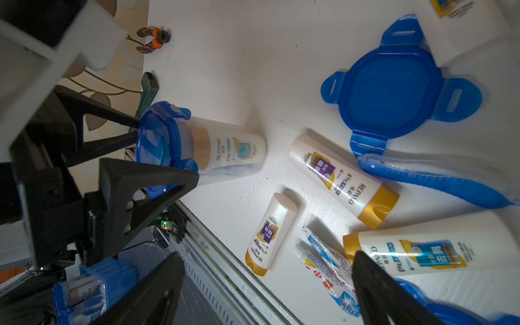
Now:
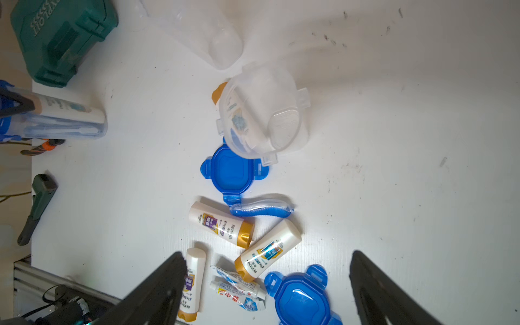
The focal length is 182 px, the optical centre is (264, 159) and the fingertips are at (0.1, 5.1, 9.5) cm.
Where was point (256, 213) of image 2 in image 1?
[413, 180]
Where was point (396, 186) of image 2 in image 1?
out of view
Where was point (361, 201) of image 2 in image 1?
out of view
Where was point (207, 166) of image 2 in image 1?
[334, 84]
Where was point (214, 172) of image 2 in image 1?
[347, 95]
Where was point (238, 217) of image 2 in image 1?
[371, 175]
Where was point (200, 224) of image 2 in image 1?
[304, 166]
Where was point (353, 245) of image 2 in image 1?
out of view
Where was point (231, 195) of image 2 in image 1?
[368, 137]
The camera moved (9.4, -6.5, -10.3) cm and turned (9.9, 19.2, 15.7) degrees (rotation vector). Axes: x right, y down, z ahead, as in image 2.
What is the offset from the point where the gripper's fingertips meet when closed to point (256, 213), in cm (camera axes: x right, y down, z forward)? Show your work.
Same point in image 1: (413, 180)
Lens distortion: small
Corrected for the turn = (413, 180) rotated by (-9.9, -19.2, -15.7) degrees = (336, 178)
Disparity in x = 336 - 256 = 80 px
Pixels from centre = 336 - 264 = 72 px
Depth = (focal length * move right - pixels from centre * move ahead) / disparity = (182 * 9.4 - 72 * (-10.3)) / 80 = (1710.8 - (-741.6)) / 80 = 2452.4 / 80 = 30.7 cm
Right of the camera: about -1.4 cm
Down from the camera: about 8.6 cm
From the fingertips = (right, down, depth) - fingertips = (-1.4, 8.6, 30.7) - (0.1, 5.1, 9.5) = (-1.5, 3.5, 21.2) cm
Would closing now pinch that exact spot? no
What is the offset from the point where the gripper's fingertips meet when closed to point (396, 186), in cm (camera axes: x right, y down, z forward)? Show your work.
Same point in image 1: out of view, so can't triangulate
Estimated depth: about 25.6 cm
Right of the camera: about 18.6 cm
Down from the camera: about 3.6 cm
From the fingertips = (right, down, depth) - fingertips = (18.6, 3.6, 25.6) - (0.1, 5.1, 9.5) = (18.5, -1.5, 16.1) cm
Would closing now pinch that exact spot? no
